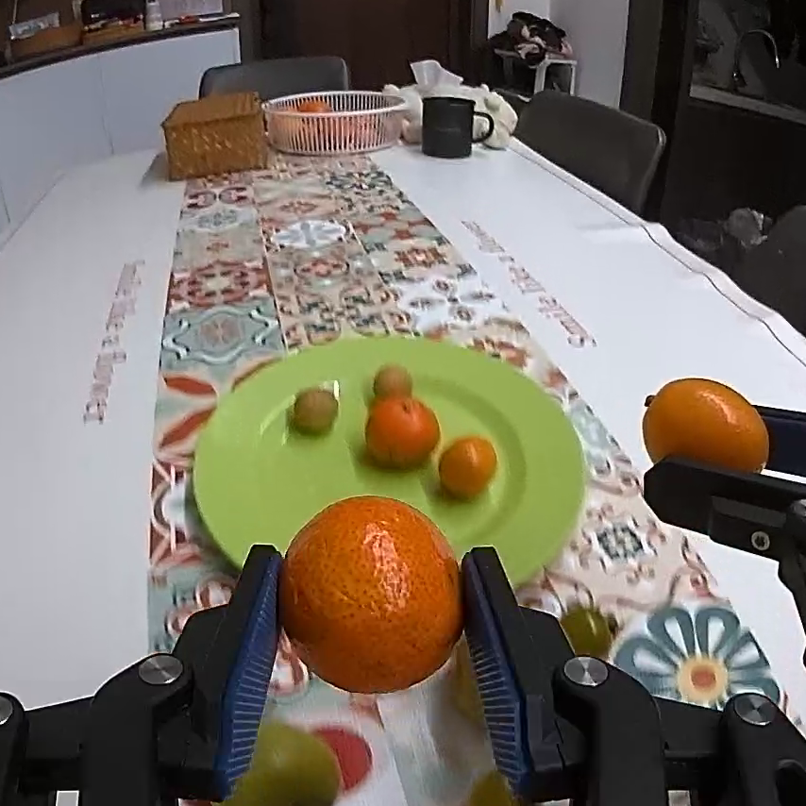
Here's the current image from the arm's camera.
Set the gripper width for the orange at [370, 593]: how wide is it, in m? Leave out the unit.
0.034
Give me the range from the camera to the green plate. I need it in m. Leave out the unit.
0.319
The black mug at [444, 116] and the orange at [370, 593]: which is further from the camera?
black mug
